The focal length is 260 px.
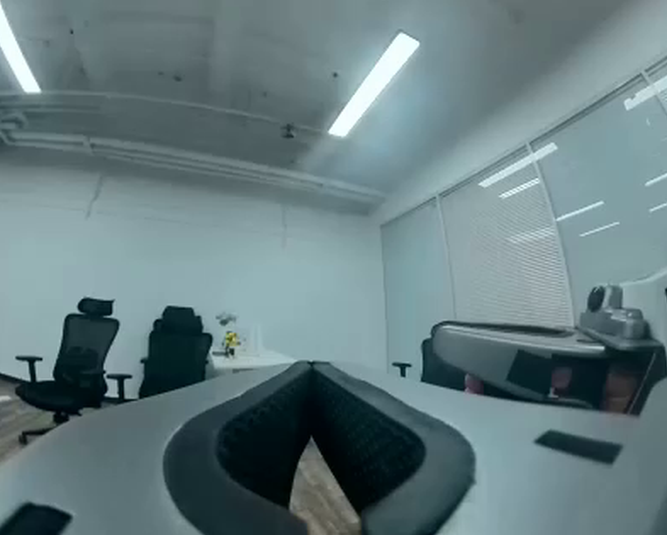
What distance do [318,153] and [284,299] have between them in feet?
6.95

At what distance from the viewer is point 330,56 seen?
2244mm

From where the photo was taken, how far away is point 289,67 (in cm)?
234.6

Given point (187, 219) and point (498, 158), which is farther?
point (187, 219)

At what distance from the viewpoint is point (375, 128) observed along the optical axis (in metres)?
3.15

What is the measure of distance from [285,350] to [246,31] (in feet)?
11.68

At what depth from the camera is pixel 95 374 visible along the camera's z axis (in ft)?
3.96

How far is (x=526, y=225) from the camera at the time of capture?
1.83 meters

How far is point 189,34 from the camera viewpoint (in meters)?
1.75

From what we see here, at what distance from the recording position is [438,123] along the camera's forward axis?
8.830 feet

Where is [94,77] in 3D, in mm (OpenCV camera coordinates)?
(-2826, -2212, 1775)

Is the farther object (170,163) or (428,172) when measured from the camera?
(428,172)

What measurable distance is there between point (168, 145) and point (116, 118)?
0.79 metres

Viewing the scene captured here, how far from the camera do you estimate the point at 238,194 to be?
10.150ft

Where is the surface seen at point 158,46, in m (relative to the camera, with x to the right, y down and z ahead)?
(-1.838, -2.337, 1.765)

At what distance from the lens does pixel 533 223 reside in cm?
177.3

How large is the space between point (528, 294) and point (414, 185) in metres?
1.87

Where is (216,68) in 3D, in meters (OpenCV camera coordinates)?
(-1.301, -2.246, 2.210)

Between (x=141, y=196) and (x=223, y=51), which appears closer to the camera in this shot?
(x=223, y=51)

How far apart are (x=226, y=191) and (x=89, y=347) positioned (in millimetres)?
2336

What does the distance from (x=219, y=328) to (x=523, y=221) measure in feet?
10.28
